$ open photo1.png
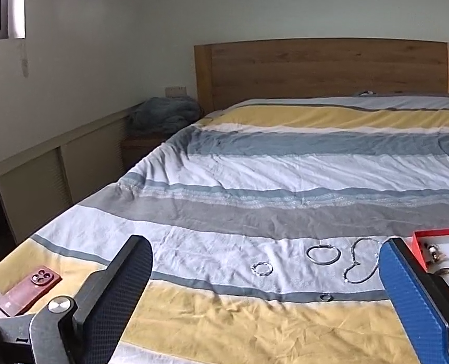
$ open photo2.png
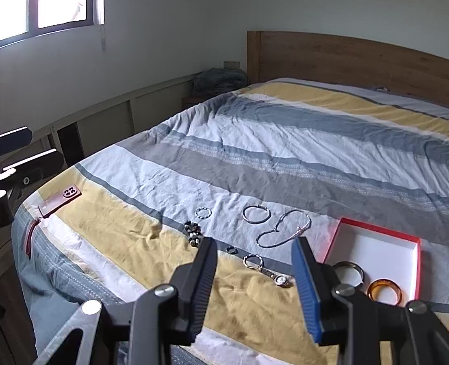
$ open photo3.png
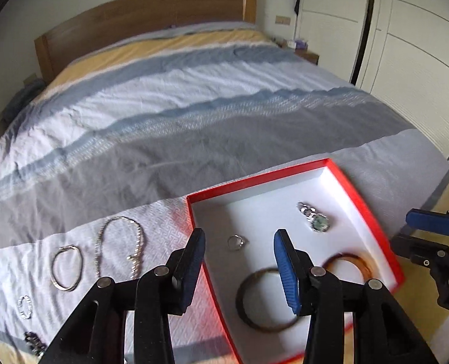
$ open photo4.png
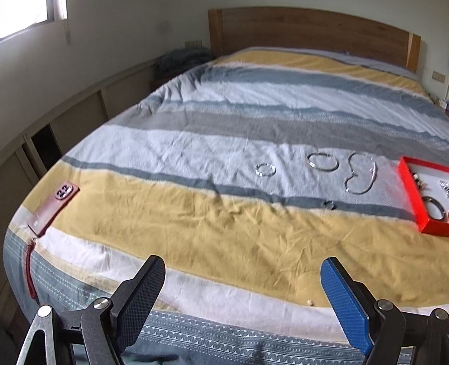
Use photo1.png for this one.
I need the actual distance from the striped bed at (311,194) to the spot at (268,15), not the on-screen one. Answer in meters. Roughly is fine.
Roughly 1.55m.
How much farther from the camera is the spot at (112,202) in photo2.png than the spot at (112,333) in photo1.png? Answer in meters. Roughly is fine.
0.59m.
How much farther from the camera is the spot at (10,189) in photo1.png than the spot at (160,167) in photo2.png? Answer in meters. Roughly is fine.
0.43m.
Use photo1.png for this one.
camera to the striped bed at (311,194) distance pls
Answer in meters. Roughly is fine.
Roughly 0.92m.
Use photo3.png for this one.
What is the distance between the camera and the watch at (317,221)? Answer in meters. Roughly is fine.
Roughly 0.23m.
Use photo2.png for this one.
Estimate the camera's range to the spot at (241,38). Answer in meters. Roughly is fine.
Roughly 1.98m.
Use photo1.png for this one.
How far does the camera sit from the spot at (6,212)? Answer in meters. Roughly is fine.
Roughly 1.25m.
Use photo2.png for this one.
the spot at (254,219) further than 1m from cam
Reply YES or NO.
NO.
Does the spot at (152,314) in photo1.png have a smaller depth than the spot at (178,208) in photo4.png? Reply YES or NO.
NO.
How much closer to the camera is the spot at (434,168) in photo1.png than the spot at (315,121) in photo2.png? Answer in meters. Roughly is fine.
0.22m.
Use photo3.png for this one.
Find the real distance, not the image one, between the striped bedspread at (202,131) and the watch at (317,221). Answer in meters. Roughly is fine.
Roughly 0.25m.
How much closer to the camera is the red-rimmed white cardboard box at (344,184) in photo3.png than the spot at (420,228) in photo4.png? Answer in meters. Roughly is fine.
0.04m.
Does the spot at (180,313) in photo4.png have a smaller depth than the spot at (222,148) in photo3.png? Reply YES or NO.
YES.
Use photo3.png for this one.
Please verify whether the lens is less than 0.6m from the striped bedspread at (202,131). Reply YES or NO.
YES.
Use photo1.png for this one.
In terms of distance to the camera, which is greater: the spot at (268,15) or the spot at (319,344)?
The spot at (268,15).
